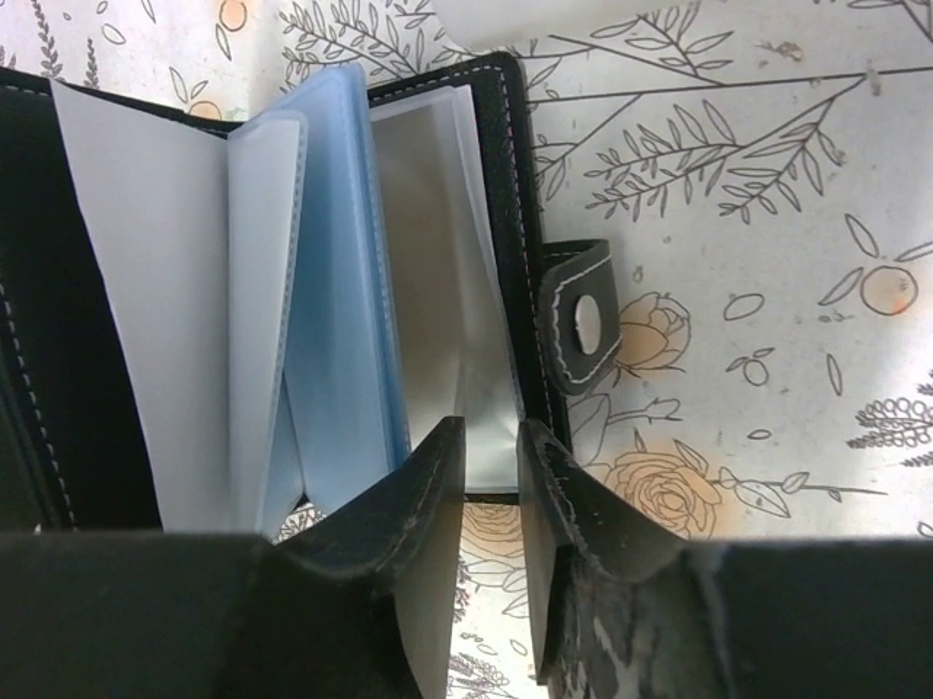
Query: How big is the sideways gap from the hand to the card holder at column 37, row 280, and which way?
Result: left 2.9 in
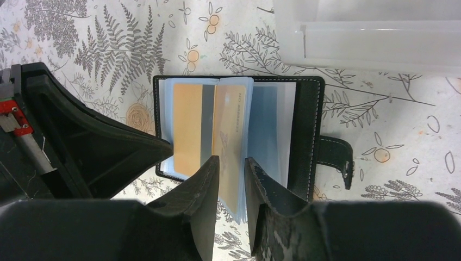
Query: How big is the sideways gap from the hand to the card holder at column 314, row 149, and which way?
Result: right 2.4 in
